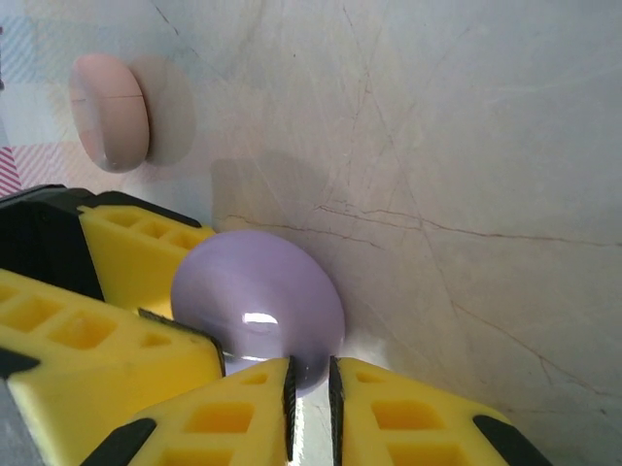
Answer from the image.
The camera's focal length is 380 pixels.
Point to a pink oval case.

x=113, y=113

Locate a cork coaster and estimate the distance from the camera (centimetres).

There isn't a cork coaster in this view.

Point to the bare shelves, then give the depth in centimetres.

I can't spot any bare shelves.

